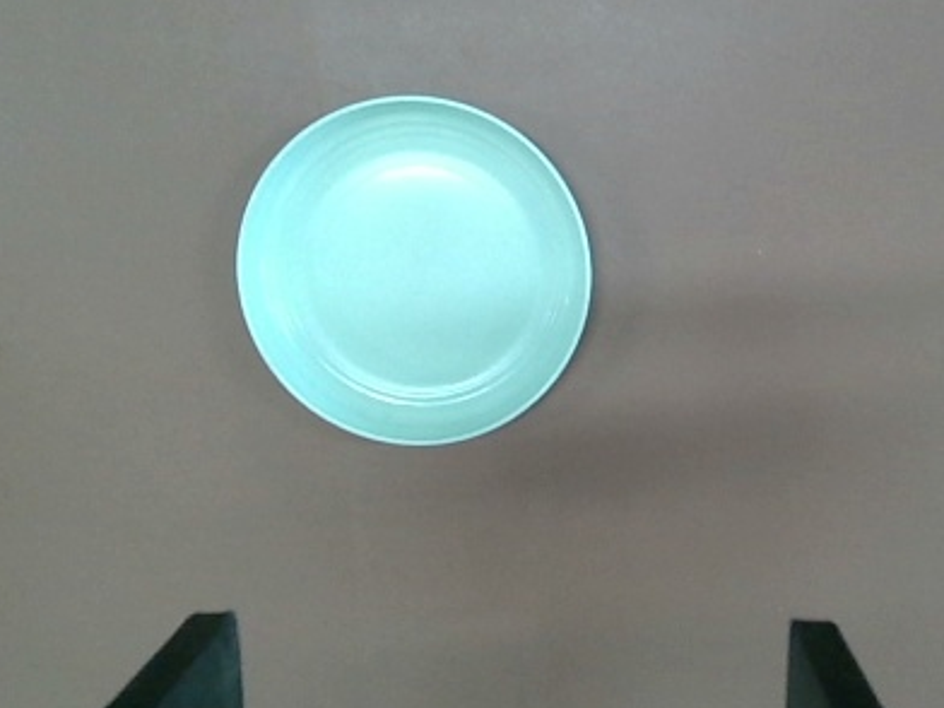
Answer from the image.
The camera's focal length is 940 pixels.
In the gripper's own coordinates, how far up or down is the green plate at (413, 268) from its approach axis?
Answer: up: 1.3 inches
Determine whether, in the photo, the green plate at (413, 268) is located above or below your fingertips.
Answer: above
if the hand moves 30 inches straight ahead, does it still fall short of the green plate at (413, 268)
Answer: no
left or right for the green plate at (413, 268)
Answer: left
